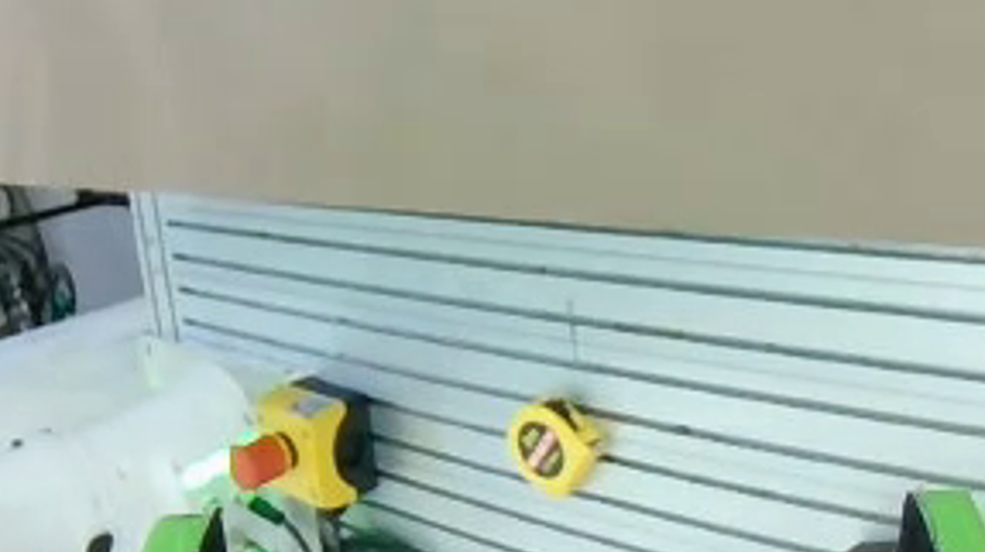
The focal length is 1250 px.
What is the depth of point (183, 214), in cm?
104.9
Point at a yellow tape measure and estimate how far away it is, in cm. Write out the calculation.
Location: (550, 440)
Endpoints: (519, 413), (583, 476)
Apparent size = √((583 - 519)² + (476 - 413)²) = 90 px
True size ≈ 5.8 cm
Depth = focal length × true size / apparent size = 1250 × 5.8 / 90 = 80.6 cm
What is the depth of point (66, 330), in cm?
221.4
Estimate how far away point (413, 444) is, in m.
0.902
